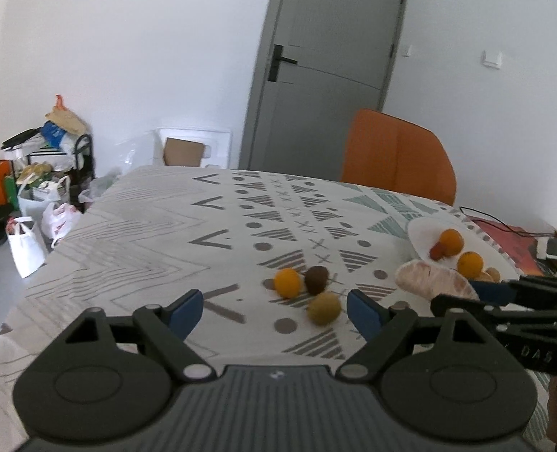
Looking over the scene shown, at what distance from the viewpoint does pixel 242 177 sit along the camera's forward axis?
437 millimetres

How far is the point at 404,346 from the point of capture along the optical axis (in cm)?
7.4

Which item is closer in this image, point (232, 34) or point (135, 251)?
point (135, 251)

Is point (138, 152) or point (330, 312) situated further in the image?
point (138, 152)

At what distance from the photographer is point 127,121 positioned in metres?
1.386

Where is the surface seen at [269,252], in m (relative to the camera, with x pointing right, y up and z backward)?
(-0.009, -0.026, -0.270)

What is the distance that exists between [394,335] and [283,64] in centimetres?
165.6

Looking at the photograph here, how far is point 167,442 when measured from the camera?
3.4 centimetres

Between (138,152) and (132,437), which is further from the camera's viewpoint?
(138,152)

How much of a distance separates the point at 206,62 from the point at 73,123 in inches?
35.31

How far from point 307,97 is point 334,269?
4.965 feet

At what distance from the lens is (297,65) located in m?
1.409

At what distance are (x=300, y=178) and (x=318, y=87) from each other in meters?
1.292

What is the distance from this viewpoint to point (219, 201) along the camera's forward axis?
0.352 m

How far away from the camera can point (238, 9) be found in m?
1.167

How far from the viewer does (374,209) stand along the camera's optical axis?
1.394 ft

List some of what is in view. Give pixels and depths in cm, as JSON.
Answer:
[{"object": "smooth small orange fruit", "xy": [287, 283], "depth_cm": 22.3}, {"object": "dull brown round fruit", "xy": [317, 279], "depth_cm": 23.4}, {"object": "patterned tablecloth", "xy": [135, 249], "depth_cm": 23.7}, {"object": "matte yellow-green round fruit", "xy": [324, 308], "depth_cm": 20.2}]

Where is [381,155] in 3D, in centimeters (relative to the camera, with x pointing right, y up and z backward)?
(31.4, 21.6, -75.7)
